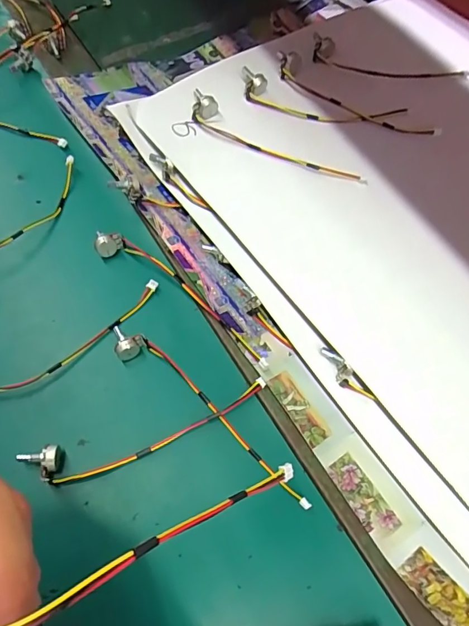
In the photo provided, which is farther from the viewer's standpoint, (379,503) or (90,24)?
(90,24)

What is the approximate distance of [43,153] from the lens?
406mm

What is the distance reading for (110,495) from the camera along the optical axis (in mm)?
283

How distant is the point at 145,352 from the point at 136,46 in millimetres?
374

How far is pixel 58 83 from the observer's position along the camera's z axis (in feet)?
1.446

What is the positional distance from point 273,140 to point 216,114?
56mm

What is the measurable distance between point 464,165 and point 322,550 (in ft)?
1.361

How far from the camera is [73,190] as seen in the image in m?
0.397

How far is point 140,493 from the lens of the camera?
0.932 feet

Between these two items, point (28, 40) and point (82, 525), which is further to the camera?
point (28, 40)

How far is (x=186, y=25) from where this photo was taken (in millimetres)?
526

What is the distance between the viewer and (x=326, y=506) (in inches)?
11.21

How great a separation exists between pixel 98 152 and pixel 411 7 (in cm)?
38.4

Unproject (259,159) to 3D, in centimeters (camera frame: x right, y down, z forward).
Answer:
(2.1, -12.8, 37.1)

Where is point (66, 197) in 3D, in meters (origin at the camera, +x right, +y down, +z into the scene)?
(-0.146, -0.101, 0.388)

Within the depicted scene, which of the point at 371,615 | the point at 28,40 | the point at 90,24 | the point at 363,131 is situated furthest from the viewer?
the point at 90,24

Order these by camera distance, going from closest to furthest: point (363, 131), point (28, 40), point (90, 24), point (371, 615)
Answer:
1. point (371, 615)
2. point (363, 131)
3. point (28, 40)
4. point (90, 24)

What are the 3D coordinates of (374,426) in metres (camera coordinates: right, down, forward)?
(0.092, 0.075, 0.295)

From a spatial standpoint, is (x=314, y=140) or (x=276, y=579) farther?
(x=314, y=140)

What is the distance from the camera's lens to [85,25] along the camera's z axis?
1.701 ft

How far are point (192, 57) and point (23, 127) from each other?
0.207m

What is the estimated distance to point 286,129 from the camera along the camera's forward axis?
1.301 ft
